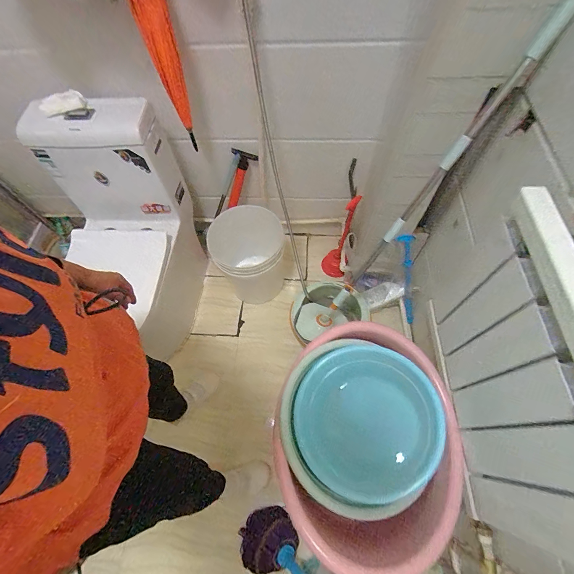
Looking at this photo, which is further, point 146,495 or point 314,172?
point 314,172

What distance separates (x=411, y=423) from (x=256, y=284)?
3.109ft

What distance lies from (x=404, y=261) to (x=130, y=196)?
3.702ft

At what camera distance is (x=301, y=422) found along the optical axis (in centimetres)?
85.2

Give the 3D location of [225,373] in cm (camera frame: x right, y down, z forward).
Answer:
(-27.8, 38.9, 133.4)

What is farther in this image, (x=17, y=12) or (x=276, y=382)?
(x=276, y=382)

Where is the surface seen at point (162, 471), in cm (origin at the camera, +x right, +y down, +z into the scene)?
(-25.9, 38.5, 62.2)

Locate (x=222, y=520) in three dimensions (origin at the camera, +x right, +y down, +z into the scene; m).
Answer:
(-0.232, 0.841, 1.071)

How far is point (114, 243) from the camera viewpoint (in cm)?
115.1

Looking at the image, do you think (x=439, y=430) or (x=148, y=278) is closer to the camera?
(x=439, y=430)

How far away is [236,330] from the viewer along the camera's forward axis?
1.42m

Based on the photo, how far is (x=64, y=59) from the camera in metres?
0.83

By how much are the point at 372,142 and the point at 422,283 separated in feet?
2.03

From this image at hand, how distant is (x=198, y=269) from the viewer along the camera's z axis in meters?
1.50

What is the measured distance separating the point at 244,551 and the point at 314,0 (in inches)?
63.75

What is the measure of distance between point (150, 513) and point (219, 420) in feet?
2.28

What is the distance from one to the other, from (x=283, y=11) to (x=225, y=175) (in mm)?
633

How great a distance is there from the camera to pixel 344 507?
741mm

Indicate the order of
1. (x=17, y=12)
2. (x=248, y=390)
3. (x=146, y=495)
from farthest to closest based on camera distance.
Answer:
1. (x=248, y=390)
2. (x=17, y=12)
3. (x=146, y=495)

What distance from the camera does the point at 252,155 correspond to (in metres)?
1.19

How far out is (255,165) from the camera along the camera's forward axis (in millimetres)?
1219

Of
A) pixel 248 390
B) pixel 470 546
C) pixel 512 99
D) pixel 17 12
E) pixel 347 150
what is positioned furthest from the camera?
pixel 248 390

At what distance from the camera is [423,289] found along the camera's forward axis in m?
1.29
